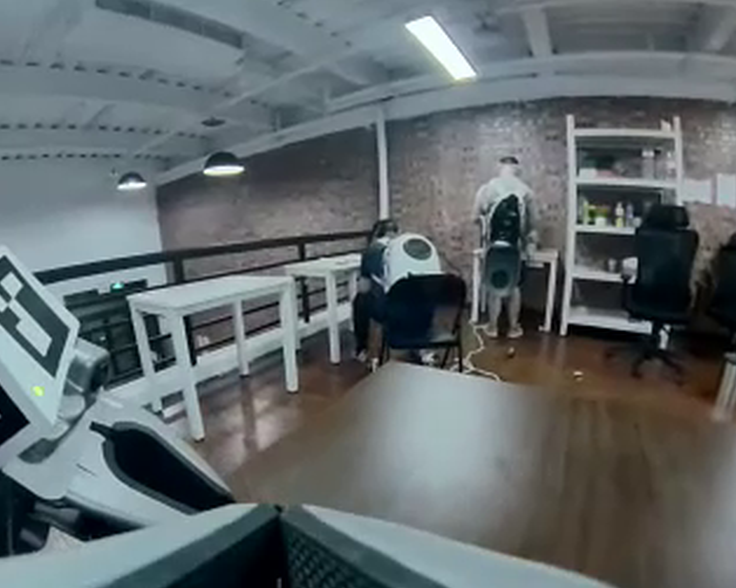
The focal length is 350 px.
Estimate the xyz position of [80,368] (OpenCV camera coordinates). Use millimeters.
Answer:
(-144, 37, 139)

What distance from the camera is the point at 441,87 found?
152.17 inches

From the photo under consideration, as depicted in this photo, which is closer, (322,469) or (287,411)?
(322,469)

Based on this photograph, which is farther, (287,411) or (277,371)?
(277,371)

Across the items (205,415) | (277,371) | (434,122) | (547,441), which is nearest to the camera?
(547,441)

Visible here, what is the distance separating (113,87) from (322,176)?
281.3cm

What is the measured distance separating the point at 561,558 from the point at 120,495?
0.376 m

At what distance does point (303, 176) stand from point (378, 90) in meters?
1.610

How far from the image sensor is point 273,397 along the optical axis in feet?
7.095

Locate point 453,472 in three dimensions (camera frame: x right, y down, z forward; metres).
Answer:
(0.113, 0.216, 0.414)

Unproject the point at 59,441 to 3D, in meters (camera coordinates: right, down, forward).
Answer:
(-0.145, 0.071, 0.120)

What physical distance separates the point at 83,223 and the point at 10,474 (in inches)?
249.40

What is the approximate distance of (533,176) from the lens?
12.443ft

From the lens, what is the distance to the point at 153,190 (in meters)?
5.565

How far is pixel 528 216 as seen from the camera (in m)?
3.387

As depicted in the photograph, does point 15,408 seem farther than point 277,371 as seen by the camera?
No

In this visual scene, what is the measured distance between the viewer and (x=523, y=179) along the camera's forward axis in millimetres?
3837

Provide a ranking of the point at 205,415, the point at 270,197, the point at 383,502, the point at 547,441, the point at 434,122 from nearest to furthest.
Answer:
the point at 383,502
the point at 547,441
the point at 205,415
the point at 434,122
the point at 270,197

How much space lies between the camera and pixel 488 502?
0.361 meters

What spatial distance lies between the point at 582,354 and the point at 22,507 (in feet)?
11.452

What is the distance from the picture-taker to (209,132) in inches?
203.35

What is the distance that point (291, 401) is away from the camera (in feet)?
6.953

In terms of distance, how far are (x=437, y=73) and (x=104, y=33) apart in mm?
3137
